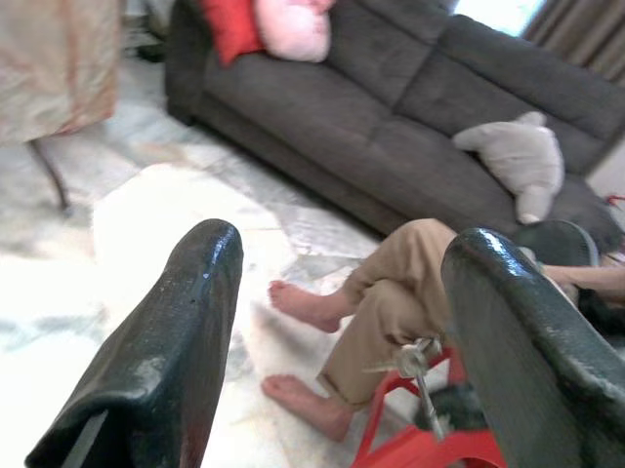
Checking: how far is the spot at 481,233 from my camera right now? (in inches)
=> 4.0 in.
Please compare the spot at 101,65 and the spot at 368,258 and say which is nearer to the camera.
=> The spot at 368,258.
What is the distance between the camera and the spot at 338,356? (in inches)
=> 32.3 in.
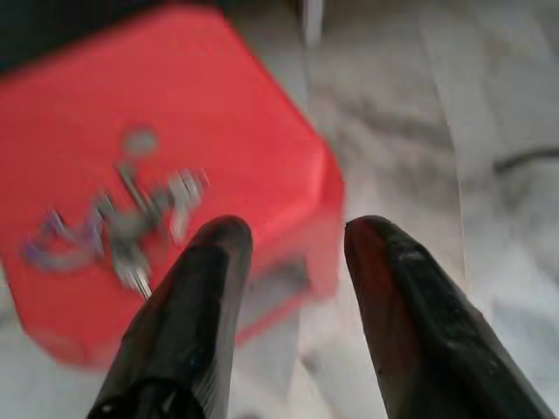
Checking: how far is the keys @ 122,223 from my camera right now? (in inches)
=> 9.5 in.
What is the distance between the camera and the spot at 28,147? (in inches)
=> 11.0 in.
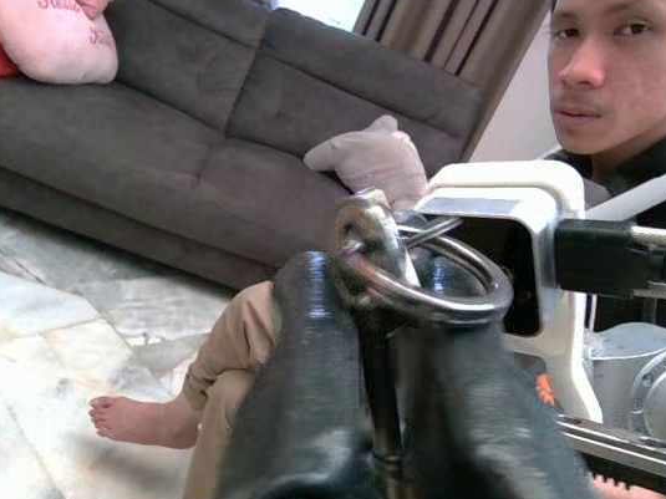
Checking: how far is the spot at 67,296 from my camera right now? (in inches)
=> 53.7 in.
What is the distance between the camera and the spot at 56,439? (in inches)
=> 39.3 in.
